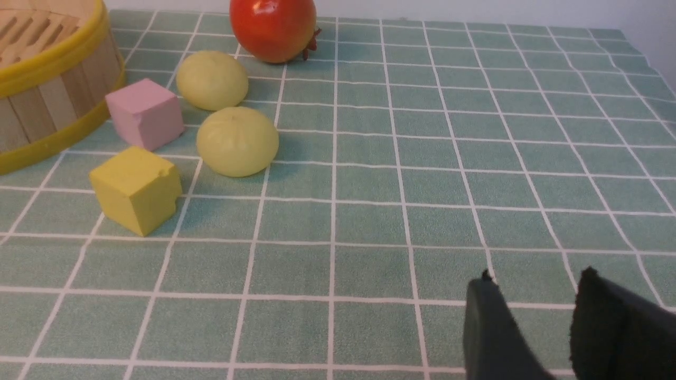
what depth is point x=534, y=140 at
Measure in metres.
0.400 m.
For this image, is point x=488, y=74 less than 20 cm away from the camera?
No.
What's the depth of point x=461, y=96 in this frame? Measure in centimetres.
44.5 cm.
